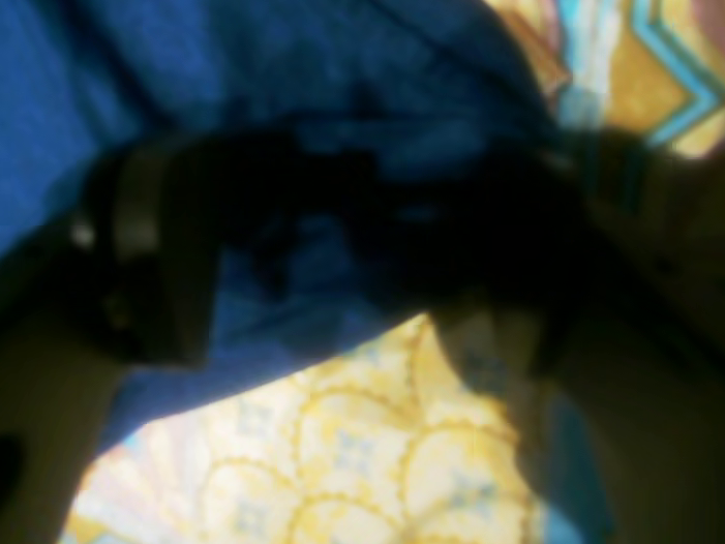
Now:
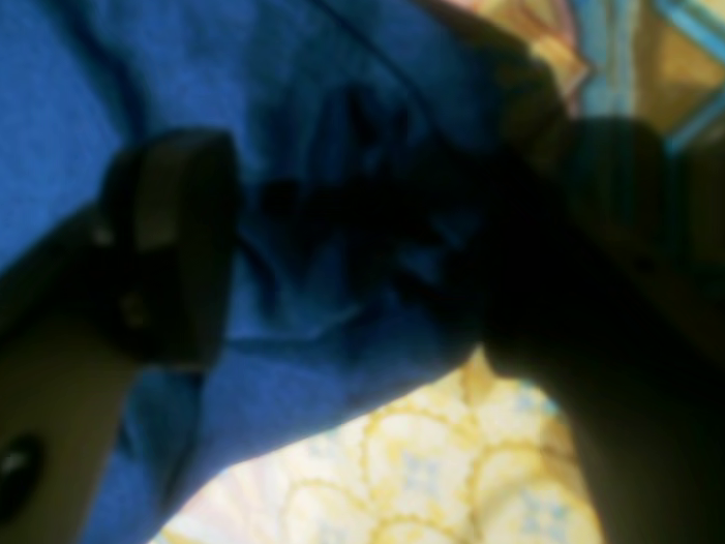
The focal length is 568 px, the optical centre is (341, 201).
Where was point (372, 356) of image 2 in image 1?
[328, 329]
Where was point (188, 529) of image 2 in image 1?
[89, 508]
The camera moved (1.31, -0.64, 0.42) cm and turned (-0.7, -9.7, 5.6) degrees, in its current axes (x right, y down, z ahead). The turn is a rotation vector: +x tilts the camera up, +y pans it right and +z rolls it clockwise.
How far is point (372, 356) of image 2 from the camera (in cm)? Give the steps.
Match in image 1: (328, 329)
Lens distortion: small
Corrected for the turn = (328, 329) rotated by (0.7, 9.7, -5.6) degrees = (437, 319)
Parallax in x = 437 - 372 = 65 px
Pixels from centre = 437 - 341 = 96 px
Depth = (focal length * move right - pixels from centre * move ahead) / parallax = (568 * 1.31 - 96 * 0.42) / 65 = (744.08 - 40.32) / 65 = 703.76 / 65 = 10.8 cm
